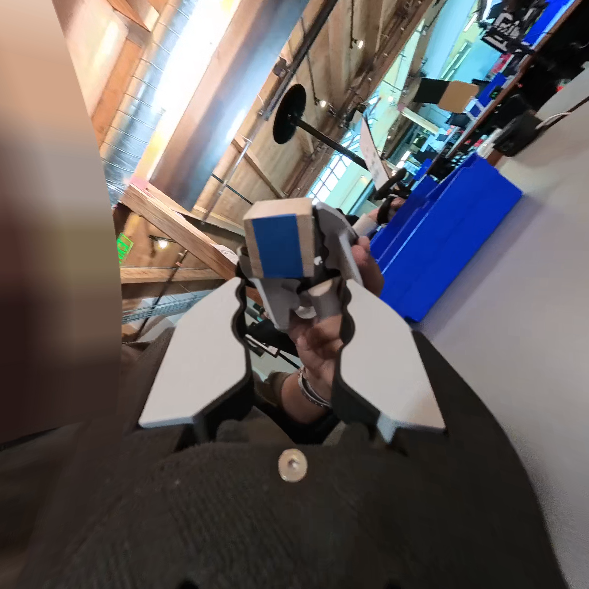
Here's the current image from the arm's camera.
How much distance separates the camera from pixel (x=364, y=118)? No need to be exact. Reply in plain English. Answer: Depth: 113 cm.
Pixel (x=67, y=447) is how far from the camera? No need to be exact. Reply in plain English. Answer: I'd say 19 cm.
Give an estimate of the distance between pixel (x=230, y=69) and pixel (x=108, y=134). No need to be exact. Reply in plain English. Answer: Around 124 cm, point to point.
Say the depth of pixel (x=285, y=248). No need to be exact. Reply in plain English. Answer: Pixel (x=285, y=248) sits about 14 cm away.
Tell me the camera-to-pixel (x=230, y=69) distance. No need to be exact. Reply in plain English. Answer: It's roughly 221 cm from the lens.
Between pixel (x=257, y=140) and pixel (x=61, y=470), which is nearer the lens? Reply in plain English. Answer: Pixel (x=61, y=470) is closer to the camera.
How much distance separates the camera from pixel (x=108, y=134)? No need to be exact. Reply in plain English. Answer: It's 176 cm away.
